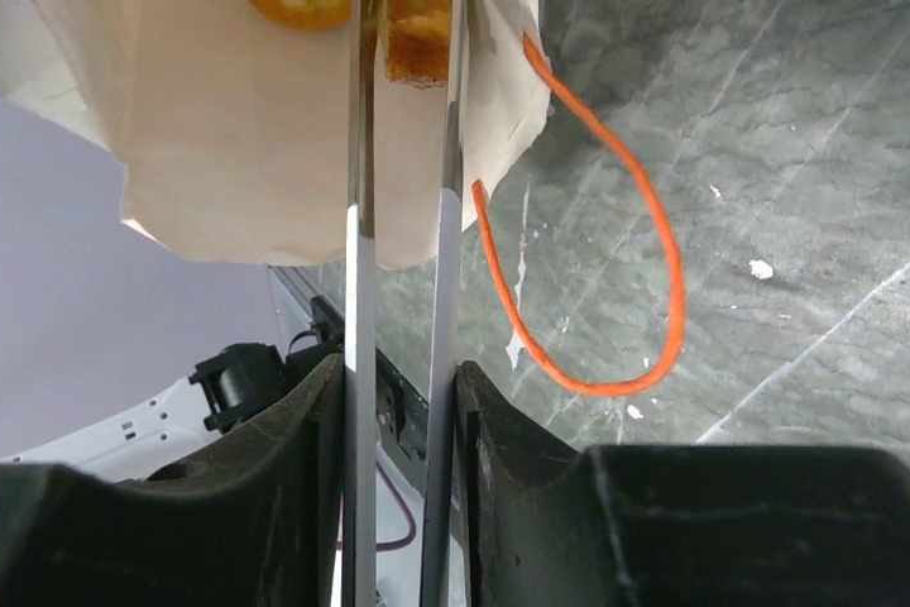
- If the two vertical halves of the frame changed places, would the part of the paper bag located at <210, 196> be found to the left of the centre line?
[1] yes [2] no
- 2
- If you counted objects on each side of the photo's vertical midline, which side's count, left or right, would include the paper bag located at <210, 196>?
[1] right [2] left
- 2
